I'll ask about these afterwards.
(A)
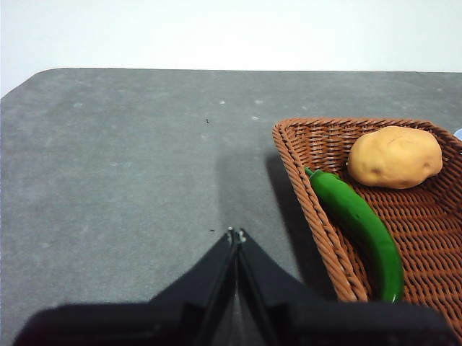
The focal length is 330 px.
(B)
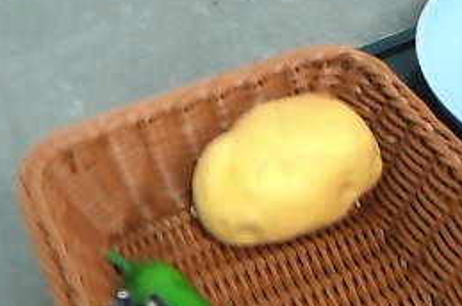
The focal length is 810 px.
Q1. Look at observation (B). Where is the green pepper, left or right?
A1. Left.

